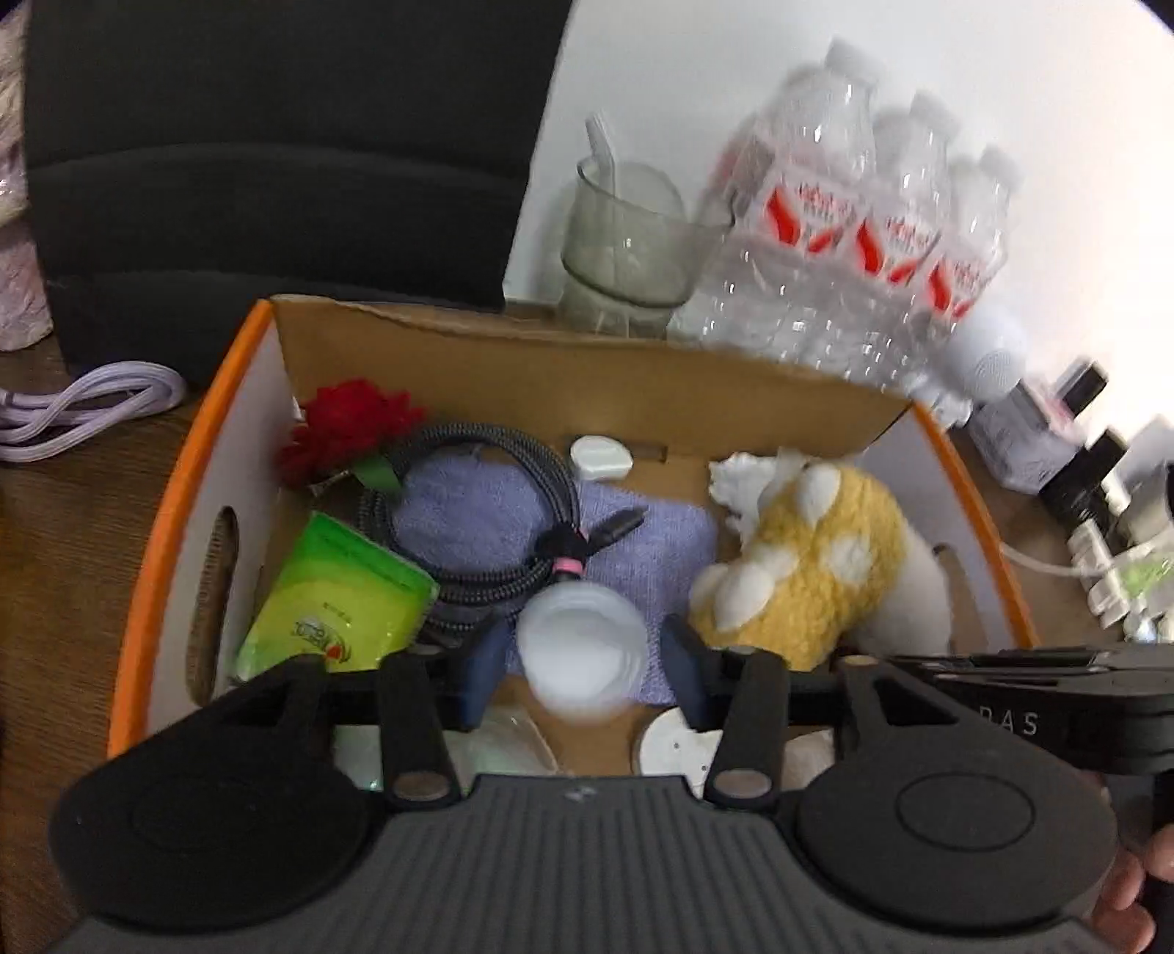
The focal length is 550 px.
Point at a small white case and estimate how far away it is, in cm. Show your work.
Pixel: (602, 456)
Endpoints: (570, 458), (633, 458)
Apparent size = 633 - 570 = 63 px
Real size ≈ 3.1 cm
Depth = focal length · real size / apparent size = 550 · 3.1 / 63 = 27.1 cm
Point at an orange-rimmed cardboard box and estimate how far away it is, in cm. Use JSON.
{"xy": [183, 470], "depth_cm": 13.3}
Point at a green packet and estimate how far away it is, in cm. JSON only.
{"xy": [334, 599], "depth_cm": 16.2}
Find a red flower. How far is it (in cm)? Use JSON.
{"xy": [344, 425], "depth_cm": 19.3}
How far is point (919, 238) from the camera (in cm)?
25.9
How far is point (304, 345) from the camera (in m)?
0.200
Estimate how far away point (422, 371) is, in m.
0.222
